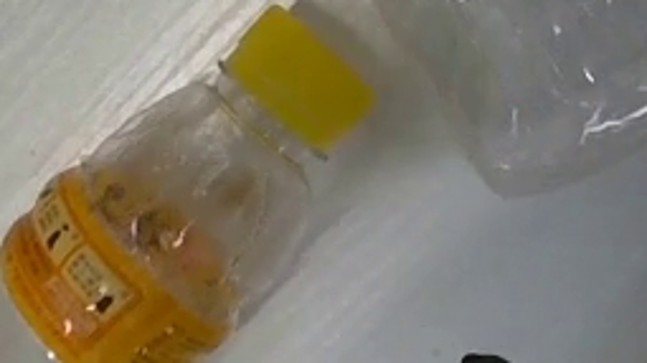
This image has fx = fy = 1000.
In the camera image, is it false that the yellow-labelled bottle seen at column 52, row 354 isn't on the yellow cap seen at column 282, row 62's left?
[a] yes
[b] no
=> a
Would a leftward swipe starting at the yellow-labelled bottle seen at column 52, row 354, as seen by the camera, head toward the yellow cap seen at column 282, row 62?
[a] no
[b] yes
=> a
